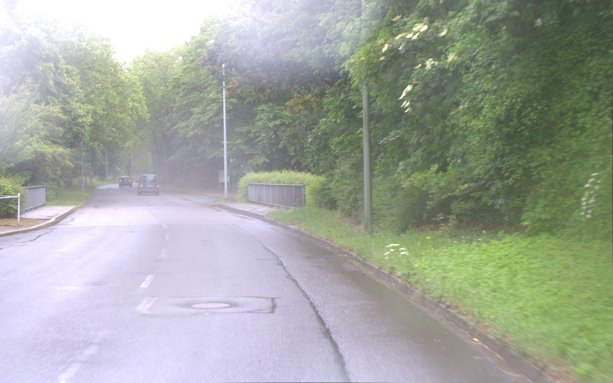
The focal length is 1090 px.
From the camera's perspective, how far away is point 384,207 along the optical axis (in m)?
26.4

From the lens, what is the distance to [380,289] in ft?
48.9

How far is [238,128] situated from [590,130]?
4917 cm

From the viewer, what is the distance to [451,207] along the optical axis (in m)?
23.7

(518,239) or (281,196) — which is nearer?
(518,239)

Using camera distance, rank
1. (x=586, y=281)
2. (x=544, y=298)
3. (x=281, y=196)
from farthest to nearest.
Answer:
(x=281, y=196)
(x=586, y=281)
(x=544, y=298)

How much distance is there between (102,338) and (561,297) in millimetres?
4574

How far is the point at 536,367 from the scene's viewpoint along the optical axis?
328 inches

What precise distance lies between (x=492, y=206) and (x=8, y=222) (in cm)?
1885

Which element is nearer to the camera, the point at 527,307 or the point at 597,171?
the point at 527,307

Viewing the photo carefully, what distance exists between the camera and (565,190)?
53.9ft

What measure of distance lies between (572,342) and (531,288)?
3.55m

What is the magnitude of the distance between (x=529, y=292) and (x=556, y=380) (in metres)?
3.84

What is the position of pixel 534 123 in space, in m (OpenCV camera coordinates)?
(3.51, -0.98, 16.69)

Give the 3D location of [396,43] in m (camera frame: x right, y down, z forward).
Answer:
(1.60, -2.48, 19.02)

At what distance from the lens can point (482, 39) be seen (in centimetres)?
1578

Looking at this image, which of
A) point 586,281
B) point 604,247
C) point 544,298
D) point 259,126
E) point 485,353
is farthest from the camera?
point 259,126

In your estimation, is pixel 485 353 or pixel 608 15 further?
pixel 608 15

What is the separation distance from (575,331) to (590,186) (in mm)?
7775

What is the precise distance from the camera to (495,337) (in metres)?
9.94

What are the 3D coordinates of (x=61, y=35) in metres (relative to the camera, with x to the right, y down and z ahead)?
(-14.57, -9.07, 65.53)

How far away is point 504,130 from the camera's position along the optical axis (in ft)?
55.2

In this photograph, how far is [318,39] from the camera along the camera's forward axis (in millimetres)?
31200
